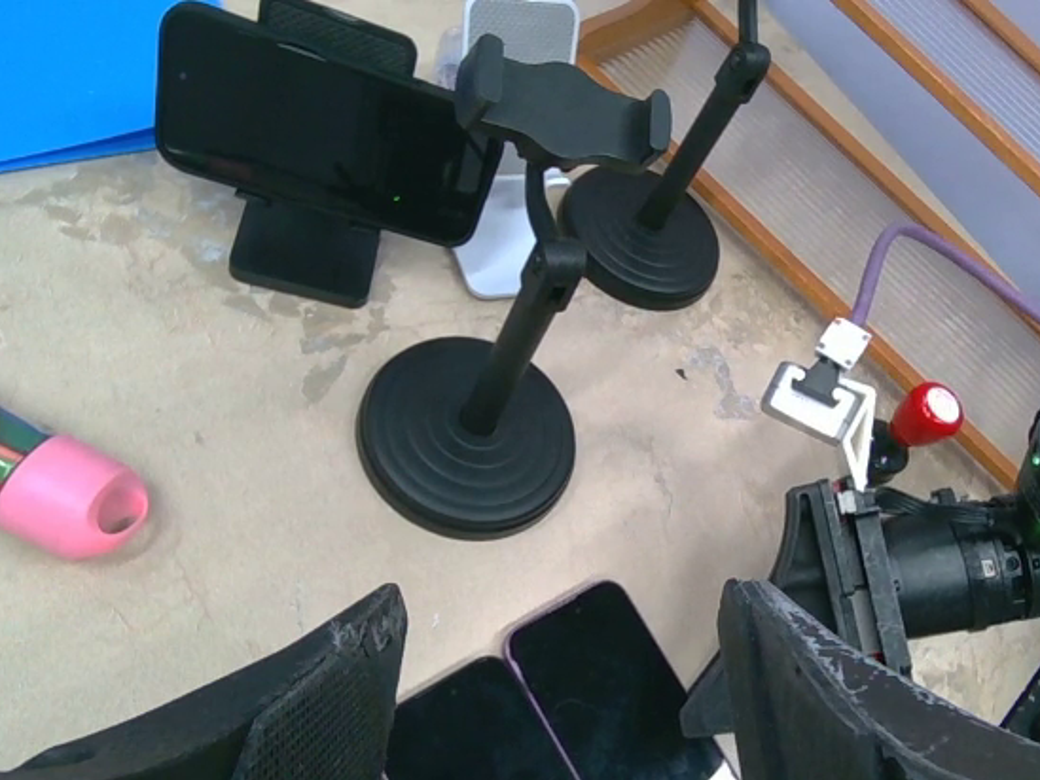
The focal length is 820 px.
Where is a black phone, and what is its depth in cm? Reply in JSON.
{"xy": [334, 137], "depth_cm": 37.3}
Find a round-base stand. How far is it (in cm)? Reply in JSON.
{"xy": [472, 483], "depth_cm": 39.9}
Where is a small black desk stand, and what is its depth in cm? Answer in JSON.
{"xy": [466, 434], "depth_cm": 40.8}
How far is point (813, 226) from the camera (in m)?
0.621
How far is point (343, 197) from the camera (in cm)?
39.4
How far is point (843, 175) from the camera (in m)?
0.663
